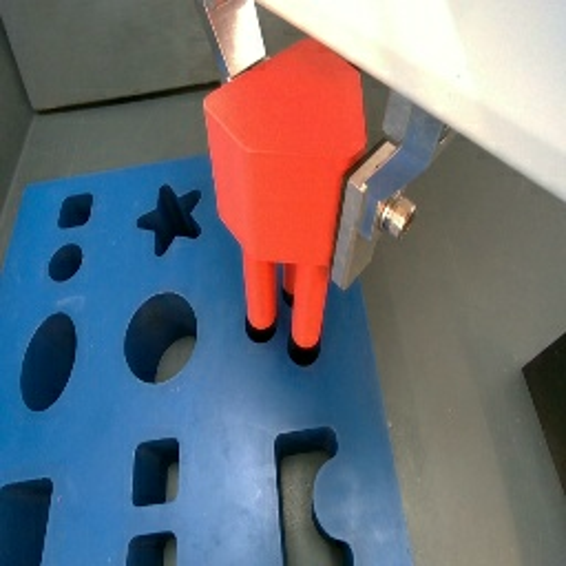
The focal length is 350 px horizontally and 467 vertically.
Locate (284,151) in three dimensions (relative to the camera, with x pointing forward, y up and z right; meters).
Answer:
(0.112, 0.033, 0.003)

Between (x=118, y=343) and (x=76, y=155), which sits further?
(x=76, y=155)

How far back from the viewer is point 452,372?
9.17 inches

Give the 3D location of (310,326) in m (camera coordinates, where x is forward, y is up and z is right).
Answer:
(0.169, -0.015, 0.017)

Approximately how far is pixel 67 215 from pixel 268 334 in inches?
6.57

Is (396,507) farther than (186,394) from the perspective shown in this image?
No

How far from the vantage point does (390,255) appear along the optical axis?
0.888ft

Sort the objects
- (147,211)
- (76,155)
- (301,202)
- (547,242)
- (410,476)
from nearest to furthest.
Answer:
(301,202)
(410,476)
(147,211)
(547,242)
(76,155)

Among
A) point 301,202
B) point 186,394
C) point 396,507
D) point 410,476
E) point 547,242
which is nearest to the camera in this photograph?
point 301,202

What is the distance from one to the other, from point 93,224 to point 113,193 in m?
0.022

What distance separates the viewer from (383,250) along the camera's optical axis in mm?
272

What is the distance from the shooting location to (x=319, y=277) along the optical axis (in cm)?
15.3

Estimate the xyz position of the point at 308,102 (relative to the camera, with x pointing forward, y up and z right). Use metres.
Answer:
(0.123, 0.049, 0.011)

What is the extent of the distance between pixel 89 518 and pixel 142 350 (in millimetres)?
78

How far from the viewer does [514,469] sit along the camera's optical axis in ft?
0.683

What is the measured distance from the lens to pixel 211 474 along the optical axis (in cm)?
17.1

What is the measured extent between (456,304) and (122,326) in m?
0.228

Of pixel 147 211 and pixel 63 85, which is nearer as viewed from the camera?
pixel 147 211

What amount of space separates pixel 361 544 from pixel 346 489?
1.8cm

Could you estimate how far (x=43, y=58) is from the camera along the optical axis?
0.344 metres

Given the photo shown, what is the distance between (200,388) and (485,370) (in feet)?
0.617

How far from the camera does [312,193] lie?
0.395ft

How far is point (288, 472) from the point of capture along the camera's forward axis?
216 millimetres
